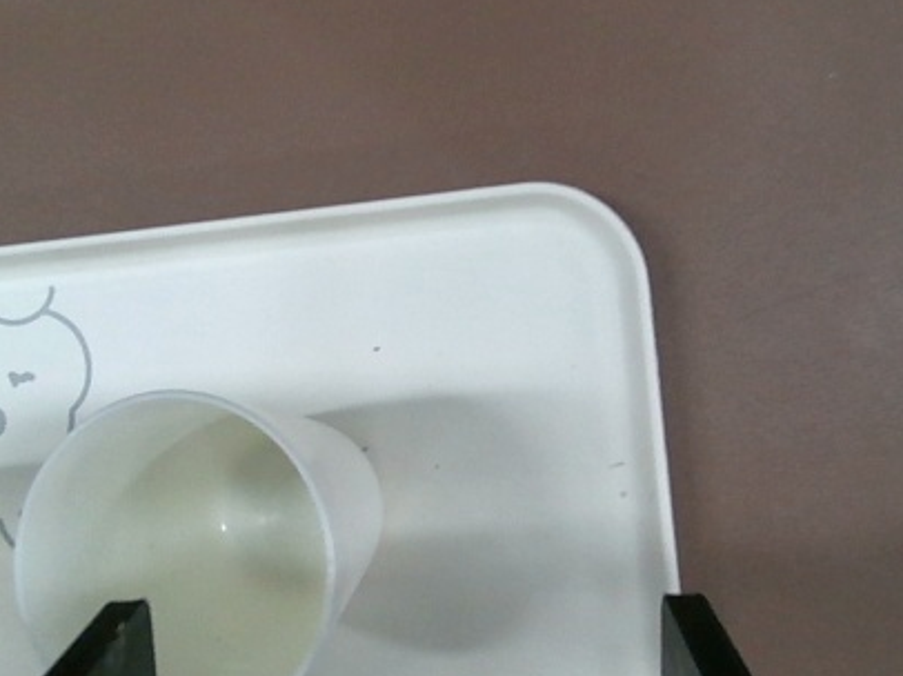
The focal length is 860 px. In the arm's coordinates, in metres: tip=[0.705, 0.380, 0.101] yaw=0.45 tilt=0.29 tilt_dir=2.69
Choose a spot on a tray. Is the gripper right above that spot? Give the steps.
Tray: at (465, 327)
Where the gripper would land: (485, 529)
Offset right in the image ≈ -0.006 m
Offset up in the image ≈ 0.062 m
Image right, in the arm's axes = (cos(yaw), sin(yaw)) = (cos(0.45), sin(0.45)) = (0.900, 0.435)
Image up, in the arm's axes = (-sin(yaw), cos(yaw)) = (-0.435, 0.900)
Move = offset right * image right + offset up * image up = -0.006 * (0.900, 0.435) + 0.062 * (-0.435, 0.900) = (-0.032, 0.053) m
New position = tip + move = (0.705, 0.380) + (-0.032, 0.053) = (0.673, 0.433) m
Distance to move = sqrt((-0.032)^2 + 0.053^2) = 0.062 m
Lined up (within 0.02 m)? 0.062 >= 0.02, so no
